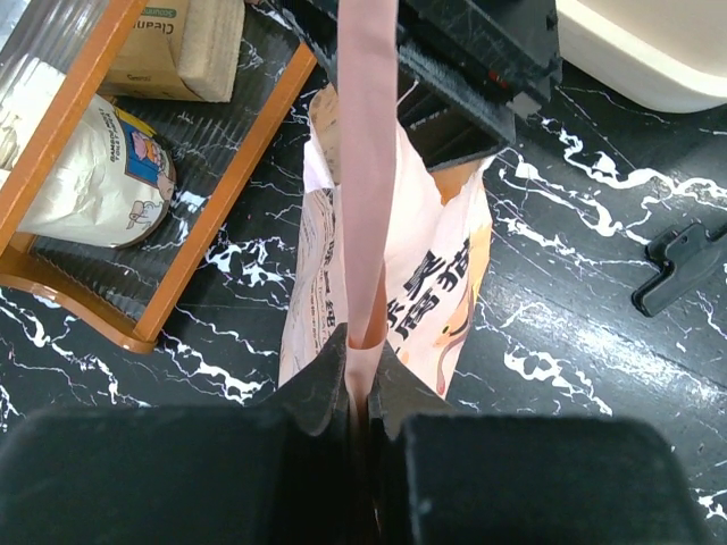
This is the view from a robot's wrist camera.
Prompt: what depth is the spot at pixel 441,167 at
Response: 0.17 m

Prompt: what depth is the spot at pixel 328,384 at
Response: 0.09 m

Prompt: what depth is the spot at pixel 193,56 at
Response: 0.36 m

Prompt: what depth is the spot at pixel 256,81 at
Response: 0.42 m

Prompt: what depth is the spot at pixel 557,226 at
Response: 0.36 m

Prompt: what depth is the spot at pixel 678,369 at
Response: 0.34 m

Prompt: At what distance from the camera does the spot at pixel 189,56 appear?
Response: 0.36 m

